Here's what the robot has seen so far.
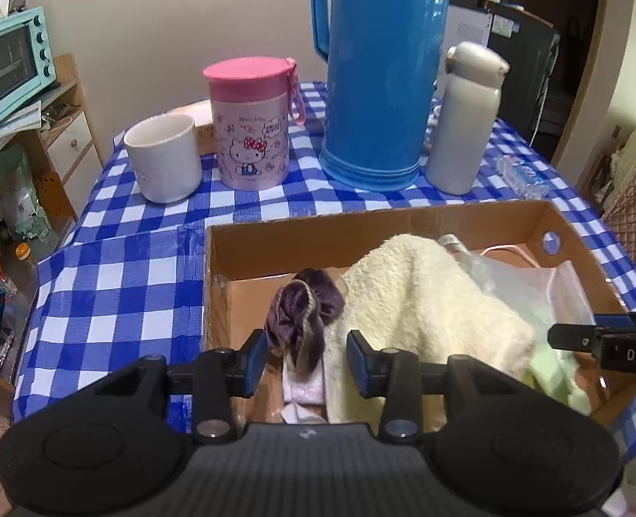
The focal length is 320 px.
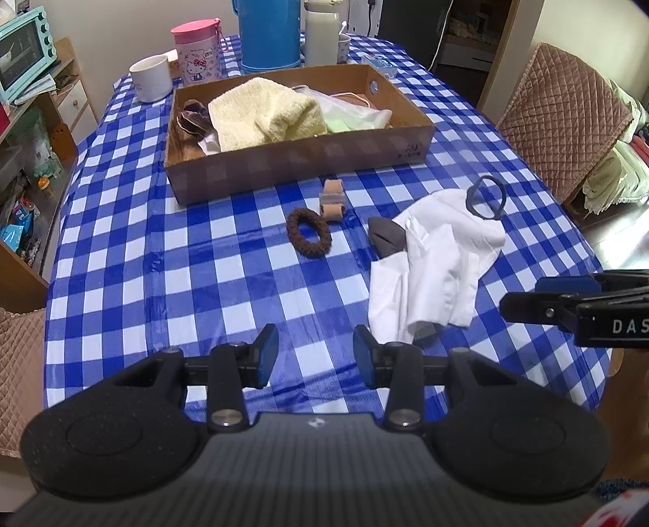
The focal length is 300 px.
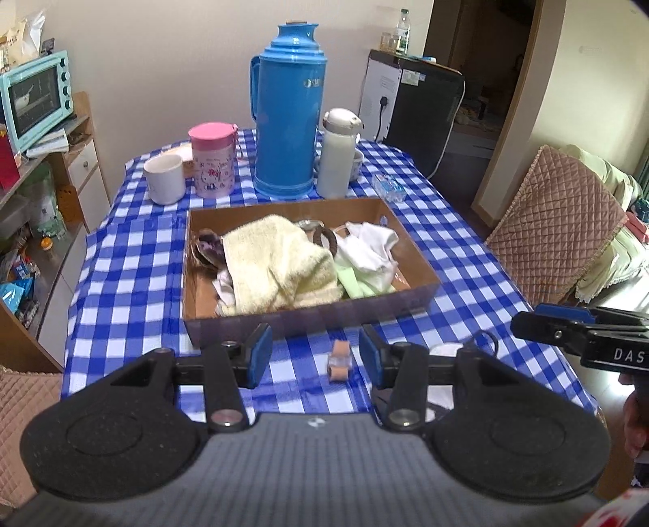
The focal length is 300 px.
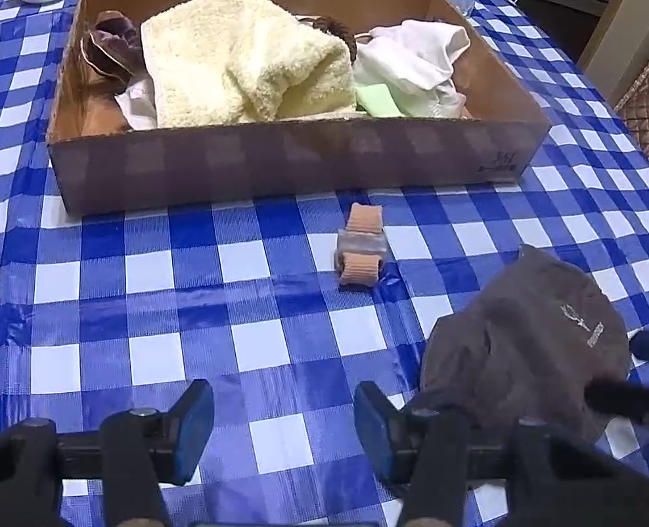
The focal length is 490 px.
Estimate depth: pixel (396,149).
Roughly 30.5 centimeters

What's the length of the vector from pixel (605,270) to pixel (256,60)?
Roughly 30.5 centimeters

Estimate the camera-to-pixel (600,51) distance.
Roughly 182.2 centimeters

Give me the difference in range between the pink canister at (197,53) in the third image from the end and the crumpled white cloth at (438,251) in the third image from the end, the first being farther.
Roughly 19.6 centimeters

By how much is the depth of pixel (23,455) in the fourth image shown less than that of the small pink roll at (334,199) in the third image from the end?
25.0 centimeters

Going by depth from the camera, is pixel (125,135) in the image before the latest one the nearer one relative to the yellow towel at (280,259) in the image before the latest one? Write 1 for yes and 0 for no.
0

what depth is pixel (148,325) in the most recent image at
Roughly 25.0 centimeters

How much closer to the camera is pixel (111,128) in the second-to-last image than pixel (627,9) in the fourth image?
59.5 centimeters

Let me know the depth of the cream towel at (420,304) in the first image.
Roughly 16.3 centimeters

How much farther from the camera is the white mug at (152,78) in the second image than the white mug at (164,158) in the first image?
15.6 centimeters

